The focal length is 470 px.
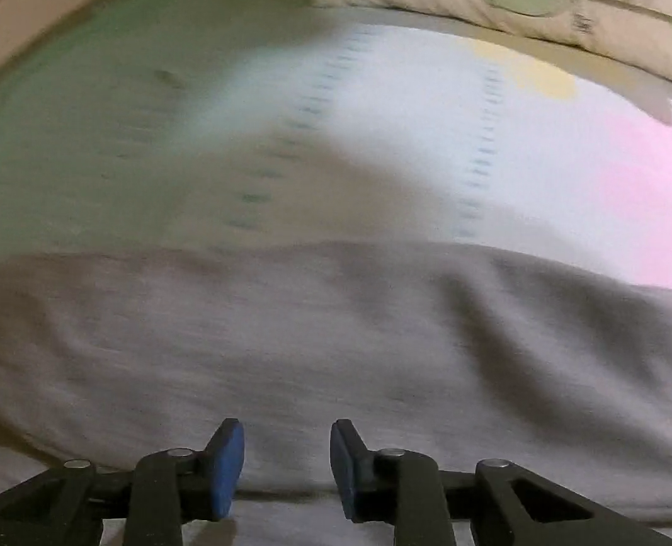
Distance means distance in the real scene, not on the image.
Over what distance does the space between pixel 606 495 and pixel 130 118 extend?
1.624ft

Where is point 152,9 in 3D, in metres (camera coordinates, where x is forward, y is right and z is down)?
(0.634, -0.287, -0.440)

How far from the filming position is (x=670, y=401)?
9.14 inches

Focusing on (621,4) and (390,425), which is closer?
(390,425)

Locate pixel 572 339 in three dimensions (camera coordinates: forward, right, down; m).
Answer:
(0.248, 0.140, 0.036)

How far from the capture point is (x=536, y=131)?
39.5cm

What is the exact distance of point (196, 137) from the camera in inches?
15.17

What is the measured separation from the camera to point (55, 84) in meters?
0.490

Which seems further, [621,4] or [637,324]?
[621,4]

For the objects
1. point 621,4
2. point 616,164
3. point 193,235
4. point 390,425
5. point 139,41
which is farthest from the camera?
point 139,41

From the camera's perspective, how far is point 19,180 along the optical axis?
14.43 inches

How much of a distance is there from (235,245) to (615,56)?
0.576 meters

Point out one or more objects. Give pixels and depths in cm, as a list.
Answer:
- bed sheet [419,142]: 37.6 cm

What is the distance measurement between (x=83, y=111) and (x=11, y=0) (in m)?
0.261

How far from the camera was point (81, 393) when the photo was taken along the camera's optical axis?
0.702ft

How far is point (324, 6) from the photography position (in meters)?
0.590

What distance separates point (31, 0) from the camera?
47.7 centimetres

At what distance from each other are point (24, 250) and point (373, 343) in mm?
277
